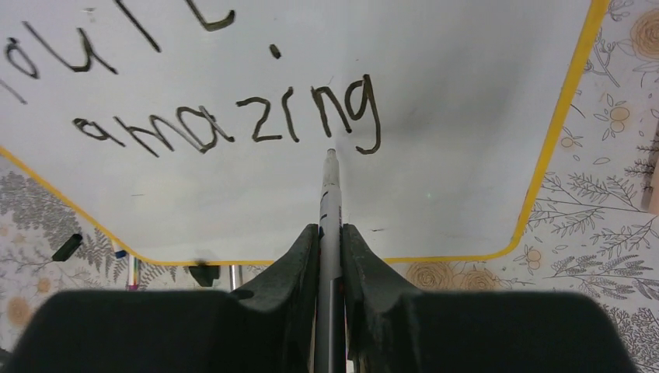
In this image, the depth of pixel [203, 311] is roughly 3.2 cm.
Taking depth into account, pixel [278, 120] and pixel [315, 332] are 12.1 cm apart.
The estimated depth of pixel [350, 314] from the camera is 8.4 cm.
